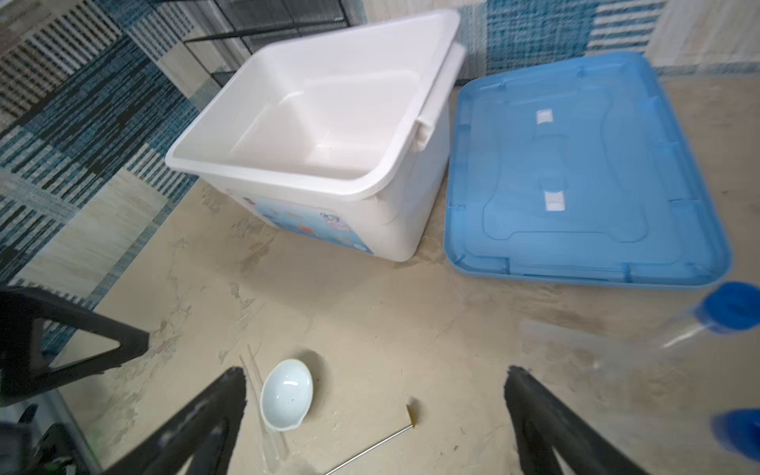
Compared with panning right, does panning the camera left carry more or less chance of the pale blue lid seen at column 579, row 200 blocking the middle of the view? Less.
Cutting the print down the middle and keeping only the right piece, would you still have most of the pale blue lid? Yes.
